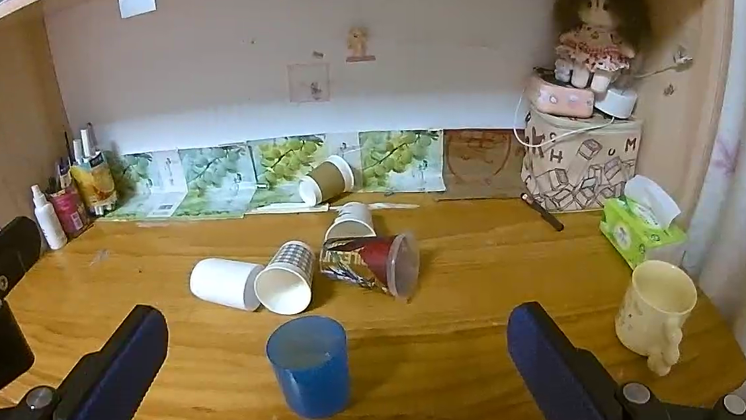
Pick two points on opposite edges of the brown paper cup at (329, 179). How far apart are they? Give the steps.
Actual span ≈ 10.1 cm
Endpoints: (299, 194), (352, 168)
Span in the image = √((352 − 299)² + (194 − 168)²) = 59 px
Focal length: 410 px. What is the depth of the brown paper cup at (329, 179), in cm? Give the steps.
Depth = focal length × actual span / span in the image = 410 × 10.1 / 59 = 70.2 cm
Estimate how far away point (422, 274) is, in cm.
53.8
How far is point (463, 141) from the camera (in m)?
0.728
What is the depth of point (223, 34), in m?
0.656
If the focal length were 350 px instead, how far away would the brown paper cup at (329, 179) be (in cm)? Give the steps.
Depth = focal length × actual span / span in the image = 350 × 10.1 / 59 = 59.9 cm
